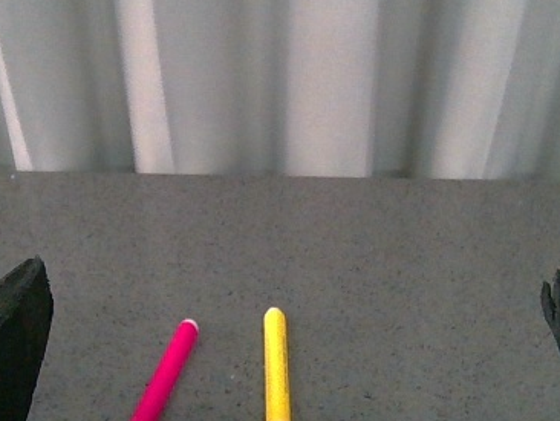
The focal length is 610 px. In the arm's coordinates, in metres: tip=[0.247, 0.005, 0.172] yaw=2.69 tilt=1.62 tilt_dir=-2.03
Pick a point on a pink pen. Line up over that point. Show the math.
Pink pen: at (146, 415)
Going straight down, the gripper lands: below the image
Offset right in the image ≈ -0.074 m
Offset up in the image ≈ 0.181 m
Image right, in the arm's axes = (cos(yaw), sin(yaw)) = (cos(2.69), sin(2.69)) = (-0.900, 0.436)
Image up, in the arm's axes = (-sin(yaw), cos(yaw)) = (-0.436, -0.900)
Move = offset right × image right + offset up × image up = -0.074 × (-0.900, 0.436) + 0.181 × (-0.436, -0.900) = (-0.012, -0.195) m
New position = tip + move = (0.247, 0.005) + (-0.012, -0.195) = (0.235, -0.190) m
Distance to move = √((-0.012)² + (-0.195)²) = 0.195 m
Already lined up (within 0.02 m)? 0.195 ≥ 0.02, so no
